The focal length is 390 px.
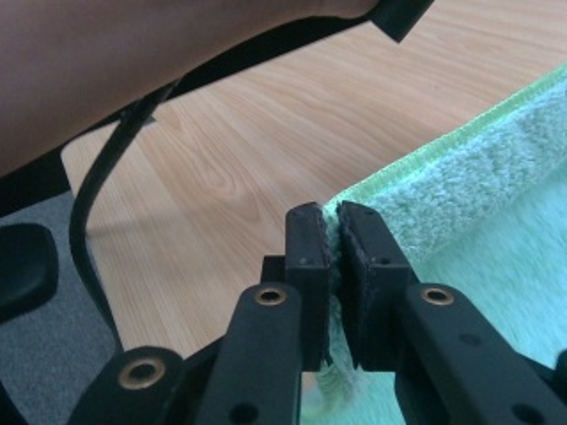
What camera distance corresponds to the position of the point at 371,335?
7.7cm

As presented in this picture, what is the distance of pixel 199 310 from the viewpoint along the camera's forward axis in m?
0.21

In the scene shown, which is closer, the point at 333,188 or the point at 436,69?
the point at 333,188

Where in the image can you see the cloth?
[534,204]

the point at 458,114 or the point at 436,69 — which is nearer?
the point at 458,114

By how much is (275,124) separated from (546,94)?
0.22 metres

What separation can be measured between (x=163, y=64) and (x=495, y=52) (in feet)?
1.11

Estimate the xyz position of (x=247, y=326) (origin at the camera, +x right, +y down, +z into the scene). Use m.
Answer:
(-0.006, 0.019, 0.063)

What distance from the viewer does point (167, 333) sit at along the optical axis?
201 millimetres

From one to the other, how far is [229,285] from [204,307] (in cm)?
1.8

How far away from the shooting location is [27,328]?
1.04m

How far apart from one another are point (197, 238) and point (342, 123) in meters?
0.16

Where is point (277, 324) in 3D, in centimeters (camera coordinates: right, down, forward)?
(-0.1, 1.9, 6.4)

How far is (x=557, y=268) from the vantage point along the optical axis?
0.615 feet

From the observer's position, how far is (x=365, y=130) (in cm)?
30.7

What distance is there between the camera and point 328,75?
15.40 inches

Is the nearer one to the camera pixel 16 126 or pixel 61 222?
pixel 16 126

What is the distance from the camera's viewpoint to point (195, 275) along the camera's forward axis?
0.743 ft
